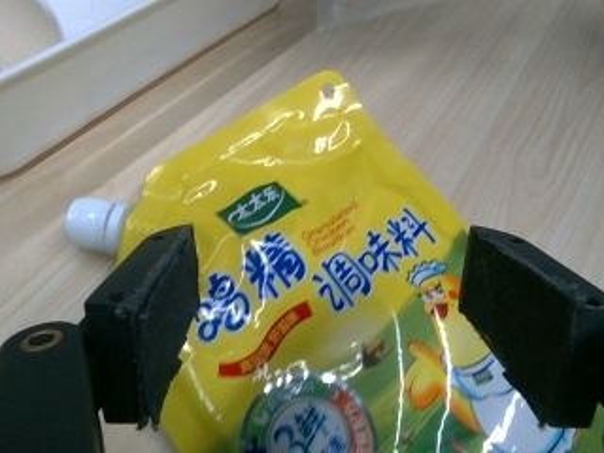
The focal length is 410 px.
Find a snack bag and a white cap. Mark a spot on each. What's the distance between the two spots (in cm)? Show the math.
Snack bag: at (340, 363), depth ≈ 14.1 cm
White cap: at (95, 214), depth ≈ 15.4 cm
Difference in the image plane ≈ 10.4 cm
Depth difference = 15.4 - 14.1 = 1.3 cm
Distance = √(difference in the image plane² + depth difference²) = √(10.4² + 1.3²) = 10.5 cm
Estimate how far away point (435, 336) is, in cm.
15.0
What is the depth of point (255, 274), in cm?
15.5
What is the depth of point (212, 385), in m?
0.136
